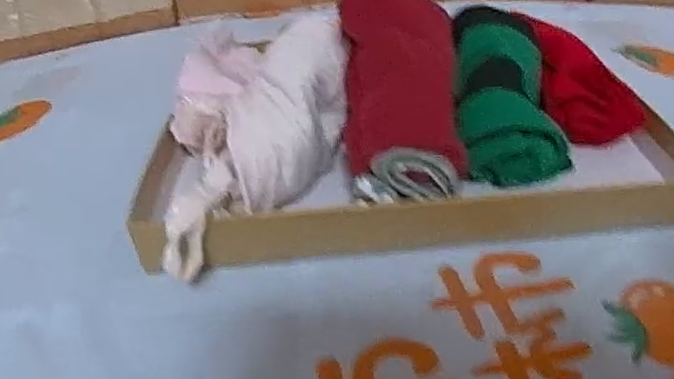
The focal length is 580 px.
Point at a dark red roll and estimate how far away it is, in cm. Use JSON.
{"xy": [400, 74], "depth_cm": 29.5}
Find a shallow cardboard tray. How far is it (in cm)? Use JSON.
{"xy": [315, 225], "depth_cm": 27.0}
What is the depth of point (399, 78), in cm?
29.3
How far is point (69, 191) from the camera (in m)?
0.339
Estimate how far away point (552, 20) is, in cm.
59.7
